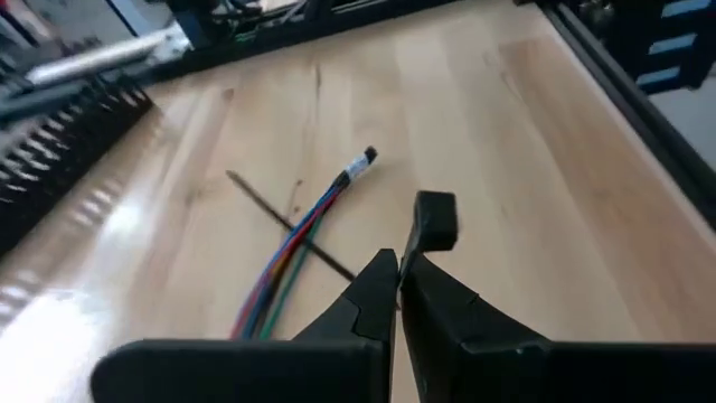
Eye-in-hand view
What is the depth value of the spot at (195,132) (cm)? That's 36.5 cm.
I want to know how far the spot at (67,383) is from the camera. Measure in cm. Close to 21.9 cm.
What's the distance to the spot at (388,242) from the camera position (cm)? The spot at (388,242) sits about 22.3 cm away.
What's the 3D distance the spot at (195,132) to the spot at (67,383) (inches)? Around 9.2 in, point to point.
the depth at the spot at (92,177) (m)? Depth: 0.364 m.
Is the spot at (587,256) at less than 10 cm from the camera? No
